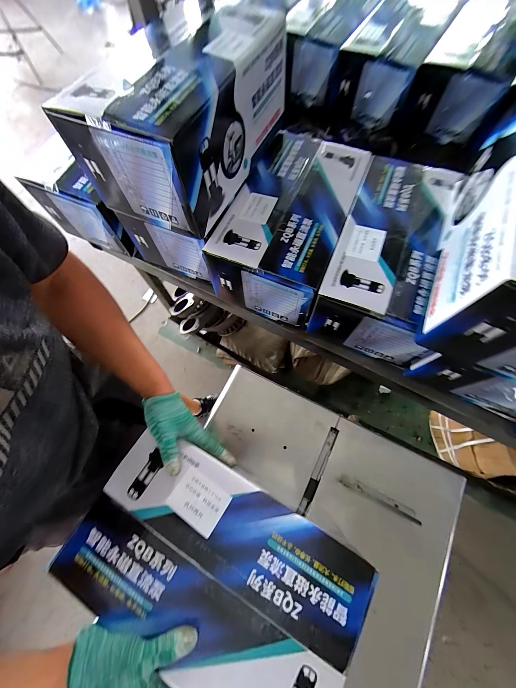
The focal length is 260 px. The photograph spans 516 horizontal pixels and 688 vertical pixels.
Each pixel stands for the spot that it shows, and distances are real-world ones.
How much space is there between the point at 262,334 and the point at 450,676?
148.1cm

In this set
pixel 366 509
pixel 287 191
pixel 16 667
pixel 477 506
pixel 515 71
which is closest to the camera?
pixel 16 667

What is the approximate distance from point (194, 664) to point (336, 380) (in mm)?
1084

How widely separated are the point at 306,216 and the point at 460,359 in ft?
1.24

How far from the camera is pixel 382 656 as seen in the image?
47.9 cm

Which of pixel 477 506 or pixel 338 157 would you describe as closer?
pixel 338 157

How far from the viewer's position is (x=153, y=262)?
68.3cm

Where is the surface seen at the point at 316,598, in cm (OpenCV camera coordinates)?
(7.7, 33.2, 34.0)

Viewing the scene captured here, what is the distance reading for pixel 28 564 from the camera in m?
1.15

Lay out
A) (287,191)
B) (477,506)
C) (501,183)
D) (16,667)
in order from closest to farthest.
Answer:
(16,667), (501,183), (287,191), (477,506)

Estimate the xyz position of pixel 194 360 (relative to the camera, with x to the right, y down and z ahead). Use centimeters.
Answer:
(-35.1, 8.8, 142.9)

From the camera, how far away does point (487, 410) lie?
0.54 meters

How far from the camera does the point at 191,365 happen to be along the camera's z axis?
142.1cm

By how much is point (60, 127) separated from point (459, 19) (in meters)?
1.32

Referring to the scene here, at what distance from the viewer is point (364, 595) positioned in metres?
0.34

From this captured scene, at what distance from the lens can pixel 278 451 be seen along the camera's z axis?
58.2 cm

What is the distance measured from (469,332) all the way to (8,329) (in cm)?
50.4

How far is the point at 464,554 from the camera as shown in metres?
1.05

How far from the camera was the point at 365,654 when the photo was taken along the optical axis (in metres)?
0.49

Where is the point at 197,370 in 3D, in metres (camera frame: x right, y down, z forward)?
(-0.327, 0.143, 1.412)

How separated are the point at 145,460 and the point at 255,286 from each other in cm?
36.3

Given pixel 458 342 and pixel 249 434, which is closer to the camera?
pixel 458 342

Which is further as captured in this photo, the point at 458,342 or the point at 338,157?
the point at 338,157
